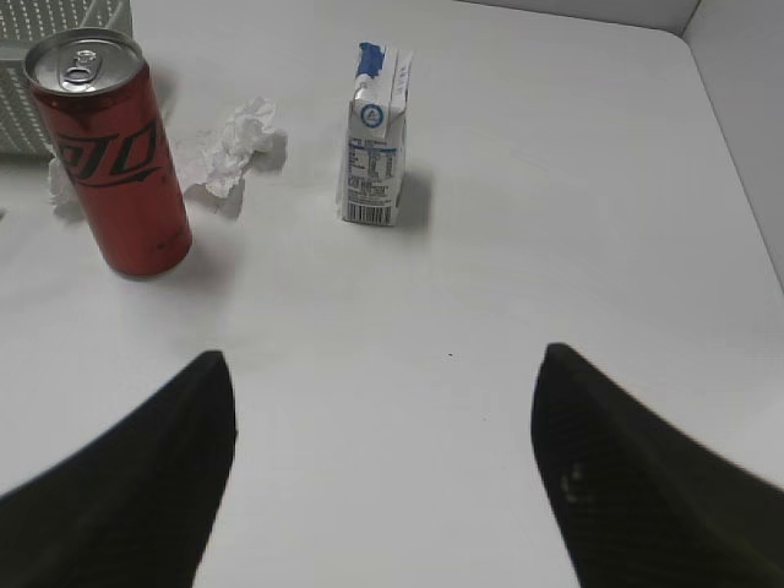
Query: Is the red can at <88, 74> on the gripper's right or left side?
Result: left
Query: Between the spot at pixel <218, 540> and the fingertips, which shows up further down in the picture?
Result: the spot at pixel <218, 540>
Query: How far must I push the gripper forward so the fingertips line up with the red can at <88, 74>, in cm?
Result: 19
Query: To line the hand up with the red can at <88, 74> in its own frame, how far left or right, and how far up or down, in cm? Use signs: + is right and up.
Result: (-13, 4)
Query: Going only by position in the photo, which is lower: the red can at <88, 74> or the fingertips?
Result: the fingertips
